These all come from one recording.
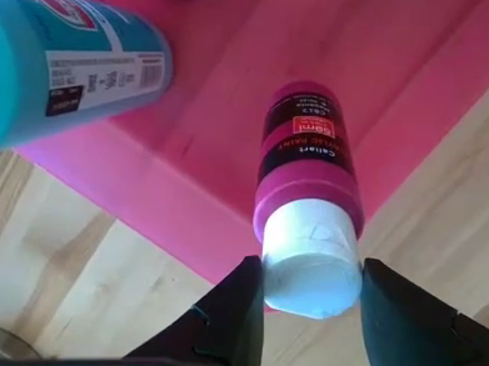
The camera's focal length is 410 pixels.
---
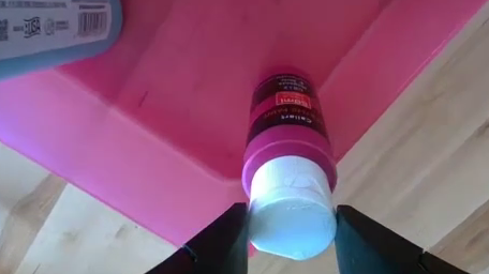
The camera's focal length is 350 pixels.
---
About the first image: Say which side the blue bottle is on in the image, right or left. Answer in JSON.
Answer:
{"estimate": "left"}
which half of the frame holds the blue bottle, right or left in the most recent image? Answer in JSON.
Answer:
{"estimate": "left"}
